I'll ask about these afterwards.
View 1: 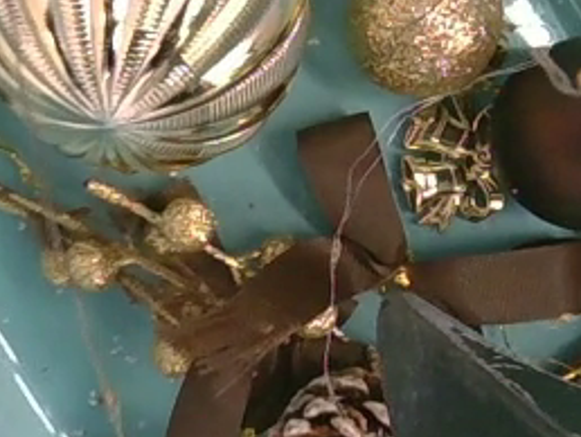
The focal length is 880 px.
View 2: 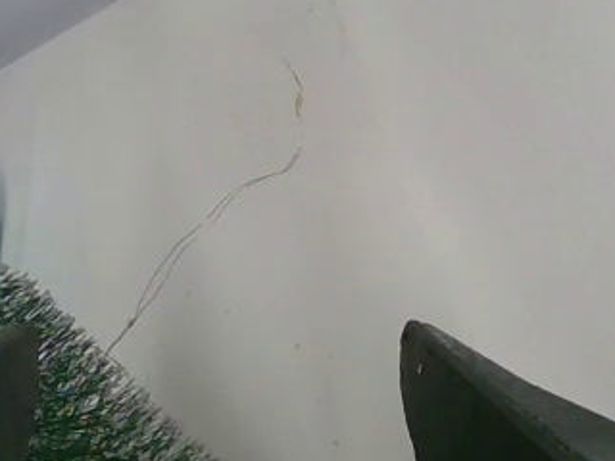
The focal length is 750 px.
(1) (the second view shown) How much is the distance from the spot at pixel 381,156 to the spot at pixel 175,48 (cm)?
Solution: 22.9 centimeters
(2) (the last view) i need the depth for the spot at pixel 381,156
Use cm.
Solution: 49.0 centimeters
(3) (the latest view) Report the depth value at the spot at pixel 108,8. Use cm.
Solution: 68.8 centimeters
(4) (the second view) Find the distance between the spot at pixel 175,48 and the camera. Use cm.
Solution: 62.1 centimeters
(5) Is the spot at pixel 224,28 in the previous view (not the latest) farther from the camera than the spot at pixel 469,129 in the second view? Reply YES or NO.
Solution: NO
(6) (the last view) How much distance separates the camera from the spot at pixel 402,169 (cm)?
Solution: 47.8 centimeters
